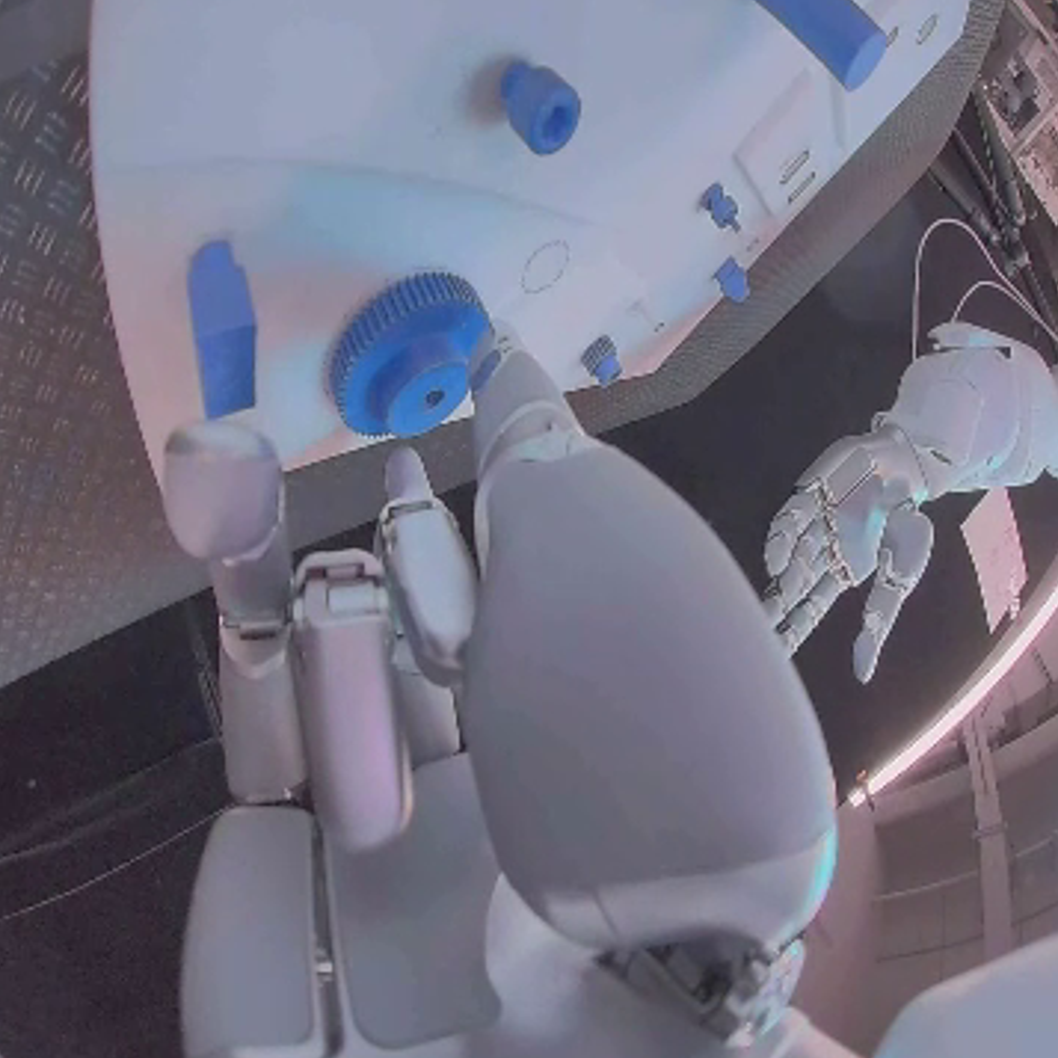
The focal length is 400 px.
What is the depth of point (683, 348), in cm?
37.5
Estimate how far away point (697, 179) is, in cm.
15.1
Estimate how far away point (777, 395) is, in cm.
84.4
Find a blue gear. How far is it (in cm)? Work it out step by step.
Pixel: (410, 357)
Opposite edges: (345, 422), (475, 292)
Span in the image = √((475 − 345)² + (422 − 292)²) = 184 px
Physical span ≈ 5.4 cm
Distance from the camera = focal length × physical span ÷ span in the image = 400 × 5.4 ÷ 184 = 11.7 cm
